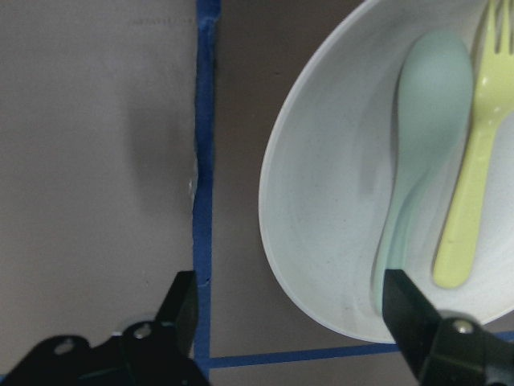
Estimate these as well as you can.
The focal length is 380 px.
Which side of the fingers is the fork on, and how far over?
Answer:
9.4cm right
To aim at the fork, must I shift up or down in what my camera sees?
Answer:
up
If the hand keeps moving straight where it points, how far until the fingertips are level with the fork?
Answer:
3.2cm
